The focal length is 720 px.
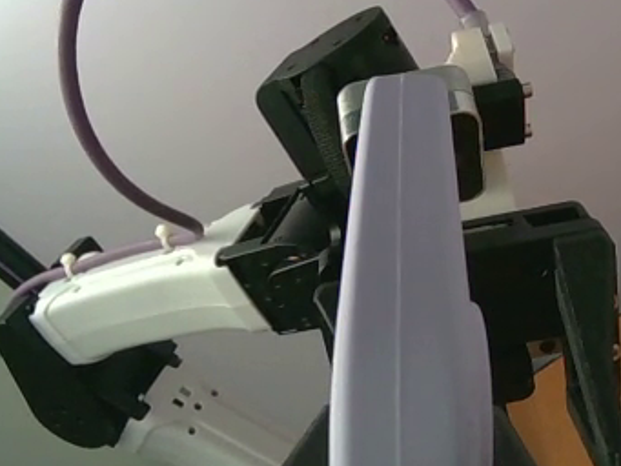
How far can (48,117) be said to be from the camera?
778 millimetres

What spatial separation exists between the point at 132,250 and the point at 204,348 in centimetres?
45.1

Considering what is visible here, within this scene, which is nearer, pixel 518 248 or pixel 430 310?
pixel 430 310

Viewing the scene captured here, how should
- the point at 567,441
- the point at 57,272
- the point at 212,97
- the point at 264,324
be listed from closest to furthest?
the point at 264,324 → the point at 57,272 → the point at 567,441 → the point at 212,97

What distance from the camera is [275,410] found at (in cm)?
94.0

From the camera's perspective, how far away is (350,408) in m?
0.06

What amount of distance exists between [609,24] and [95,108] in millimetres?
537

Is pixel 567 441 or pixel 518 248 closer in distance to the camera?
pixel 518 248

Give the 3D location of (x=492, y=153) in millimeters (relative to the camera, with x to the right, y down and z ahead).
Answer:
(62, -27, 238)

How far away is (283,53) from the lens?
72.4cm

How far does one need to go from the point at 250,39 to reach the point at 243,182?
15.7cm

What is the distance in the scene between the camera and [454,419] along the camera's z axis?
0.06 metres

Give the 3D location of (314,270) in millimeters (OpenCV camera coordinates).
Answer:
(3, 18, 348)

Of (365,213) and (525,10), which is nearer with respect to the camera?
(365,213)

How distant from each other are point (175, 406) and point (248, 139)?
1.066 feet

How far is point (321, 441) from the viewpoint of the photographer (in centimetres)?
8.2

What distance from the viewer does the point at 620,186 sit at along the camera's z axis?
2.480 ft

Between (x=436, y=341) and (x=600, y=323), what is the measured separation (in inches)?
6.48

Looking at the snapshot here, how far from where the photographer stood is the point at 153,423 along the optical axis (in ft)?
1.73

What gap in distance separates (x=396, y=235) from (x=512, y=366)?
204 millimetres

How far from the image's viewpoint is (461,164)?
8.67 inches

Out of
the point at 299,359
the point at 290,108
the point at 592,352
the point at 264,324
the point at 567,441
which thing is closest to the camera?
the point at 592,352

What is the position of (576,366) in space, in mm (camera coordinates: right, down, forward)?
(80, 40, 208)
